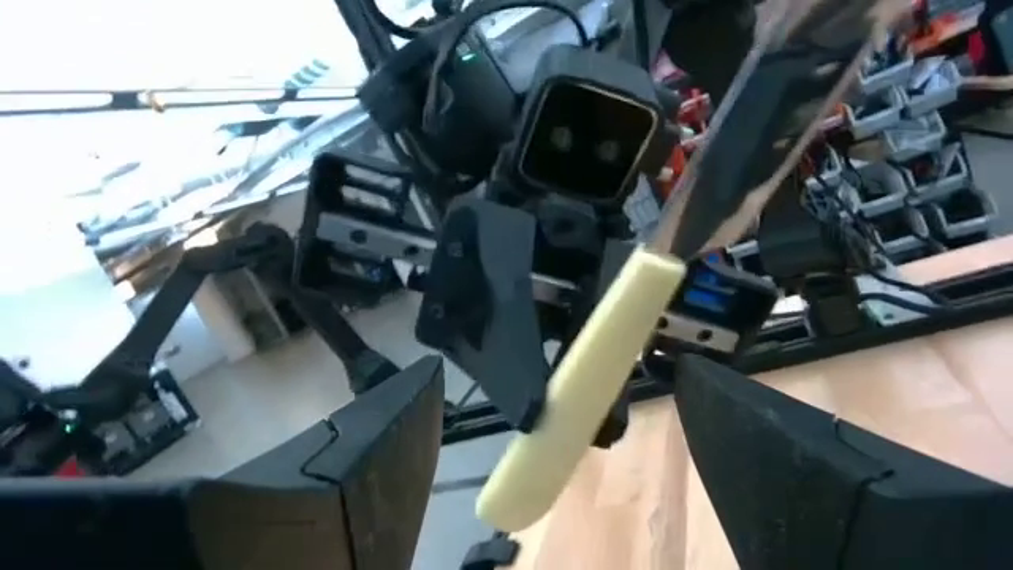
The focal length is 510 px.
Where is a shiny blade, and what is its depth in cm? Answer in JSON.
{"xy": [817, 38], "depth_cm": 8.3}
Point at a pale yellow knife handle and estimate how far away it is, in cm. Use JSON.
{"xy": [529, 477], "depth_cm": 13.5}
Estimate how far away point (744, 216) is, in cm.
9.8
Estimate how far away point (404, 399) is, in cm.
8.2
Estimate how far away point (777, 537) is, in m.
0.072
